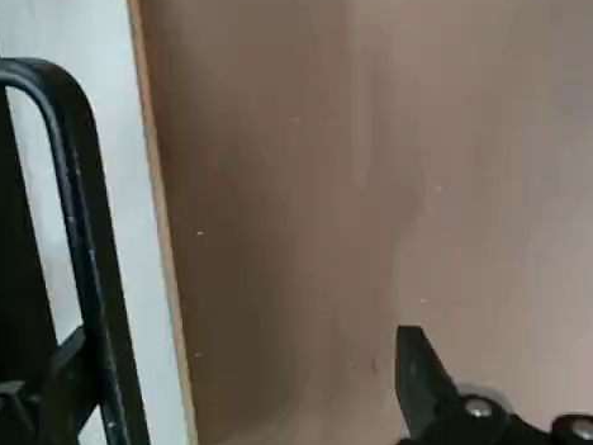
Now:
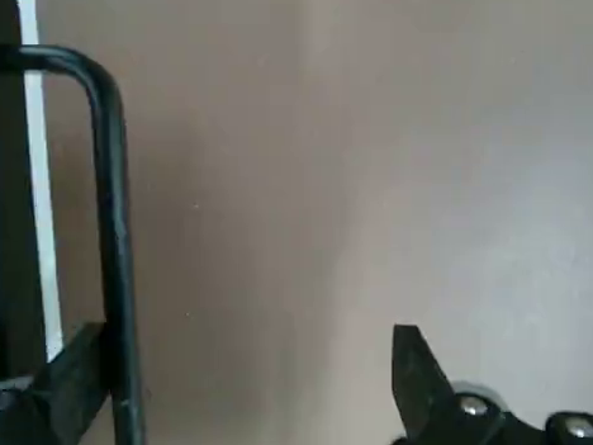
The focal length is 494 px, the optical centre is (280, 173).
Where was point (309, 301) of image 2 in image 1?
[559, 298]
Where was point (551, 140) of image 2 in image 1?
out of view
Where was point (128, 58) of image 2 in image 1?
[374, 26]
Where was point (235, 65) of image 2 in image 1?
[497, 30]
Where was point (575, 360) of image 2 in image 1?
out of view
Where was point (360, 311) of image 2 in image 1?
out of view
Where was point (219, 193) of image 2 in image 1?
[467, 176]
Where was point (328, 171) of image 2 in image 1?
out of view
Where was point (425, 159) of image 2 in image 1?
out of view
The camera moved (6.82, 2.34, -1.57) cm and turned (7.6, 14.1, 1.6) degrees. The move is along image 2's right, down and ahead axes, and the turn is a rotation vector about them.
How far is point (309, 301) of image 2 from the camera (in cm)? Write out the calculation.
Same point in image 1: (559, 298)
Lens distortion: small
Corrected for the turn = (559, 298) rotated by (-7.6, -14.1, -1.6) degrees = (427, 348)
Disparity in x = 427 - 309 = 118 px
Pixels from centre = 427 - 280 = 147 px
Depth = (focal length * move right - pixels from centre * move ahead) / disparity = (494 * 6.82 - 147 * (-1.57)) / 118 = (3369.08 - (-230.79)) / 118 = 3599.87 / 118 = 30.5 cm
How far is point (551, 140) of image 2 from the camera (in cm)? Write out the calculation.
Same point in image 1: out of view, so can't triangulate
Depth by eye: about 30.1 cm
